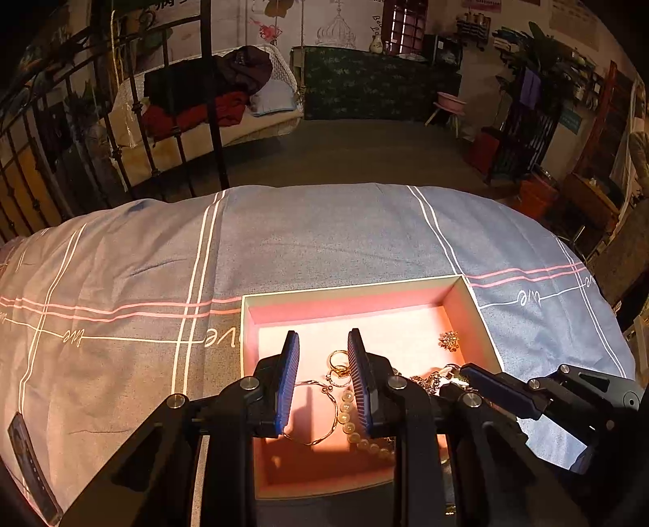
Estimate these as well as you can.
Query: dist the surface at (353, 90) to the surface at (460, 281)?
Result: ~2.41 meters
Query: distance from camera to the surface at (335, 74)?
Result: The depth is 1.72 meters.
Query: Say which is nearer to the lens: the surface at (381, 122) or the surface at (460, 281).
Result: The nearer one is the surface at (460, 281).
